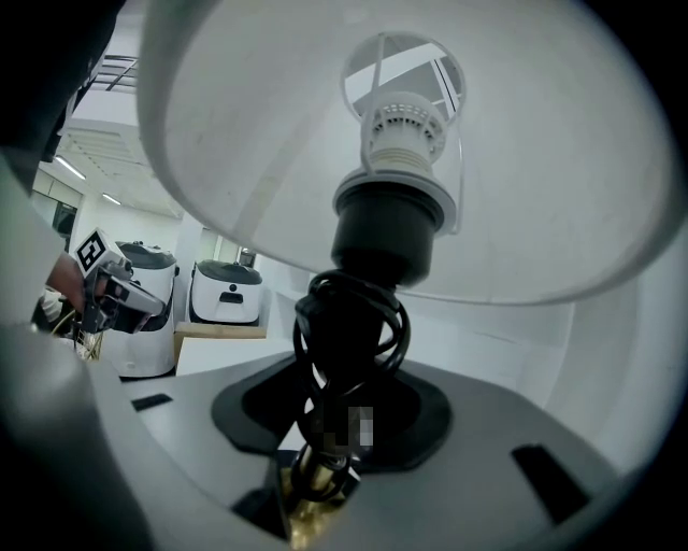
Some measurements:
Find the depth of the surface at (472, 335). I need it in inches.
14.4 inches.

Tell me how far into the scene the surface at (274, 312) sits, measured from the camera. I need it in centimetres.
69.2 centimetres.

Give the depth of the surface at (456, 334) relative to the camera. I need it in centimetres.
39.9 centimetres.

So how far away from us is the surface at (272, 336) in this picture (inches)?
27.0 inches.

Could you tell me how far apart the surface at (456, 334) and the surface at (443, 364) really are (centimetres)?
10.0 centimetres.

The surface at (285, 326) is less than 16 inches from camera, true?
Nope.

